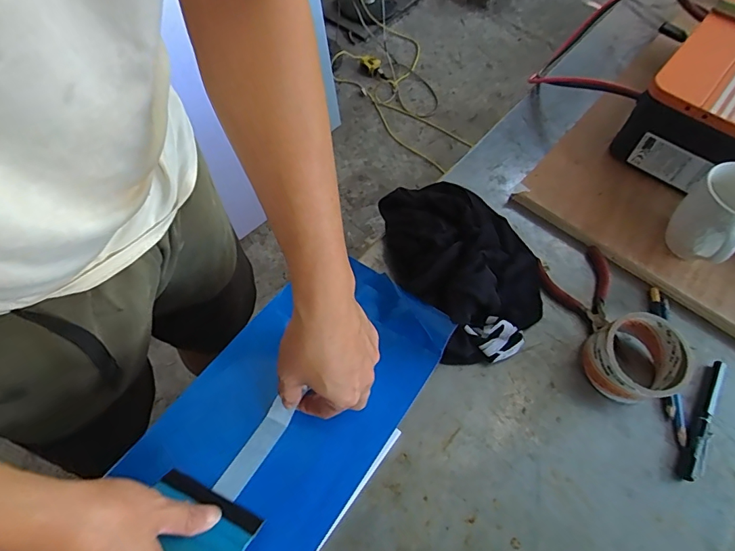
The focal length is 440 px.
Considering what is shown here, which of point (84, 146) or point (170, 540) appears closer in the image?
point (84, 146)

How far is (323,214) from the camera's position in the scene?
336 millimetres

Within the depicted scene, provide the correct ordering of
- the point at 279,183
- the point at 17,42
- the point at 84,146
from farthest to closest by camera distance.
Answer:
1. the point at 279,183
2. the point at 84,146
3. the point at 17,42

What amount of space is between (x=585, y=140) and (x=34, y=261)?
0.69 m

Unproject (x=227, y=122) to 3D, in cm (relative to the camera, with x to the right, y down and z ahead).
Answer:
(-10.2, -11.1, 32.2)

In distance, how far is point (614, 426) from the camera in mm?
461

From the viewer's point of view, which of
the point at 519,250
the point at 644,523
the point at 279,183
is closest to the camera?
the point at 279,183

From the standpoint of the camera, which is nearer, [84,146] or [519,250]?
[84,146]

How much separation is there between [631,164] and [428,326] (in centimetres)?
38.7

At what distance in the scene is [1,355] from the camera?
0.41 m

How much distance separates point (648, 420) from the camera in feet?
1.52

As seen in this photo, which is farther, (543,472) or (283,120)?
(543,472)

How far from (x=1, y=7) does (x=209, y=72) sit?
0.13m

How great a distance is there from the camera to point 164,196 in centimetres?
43.7

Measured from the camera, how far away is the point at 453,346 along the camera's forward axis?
48.4 cm

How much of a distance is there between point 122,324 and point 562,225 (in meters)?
0.54

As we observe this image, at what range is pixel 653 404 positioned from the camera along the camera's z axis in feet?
1.53

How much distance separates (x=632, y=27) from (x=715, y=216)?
1.975 ft

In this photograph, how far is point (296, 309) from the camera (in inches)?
13.52

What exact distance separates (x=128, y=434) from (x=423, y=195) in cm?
55.5

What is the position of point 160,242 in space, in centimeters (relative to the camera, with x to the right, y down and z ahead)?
(-21.5, -3.4, 45.9)

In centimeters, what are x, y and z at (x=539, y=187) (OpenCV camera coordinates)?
(23.5, -12.1, 60.7)

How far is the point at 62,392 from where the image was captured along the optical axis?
476mm
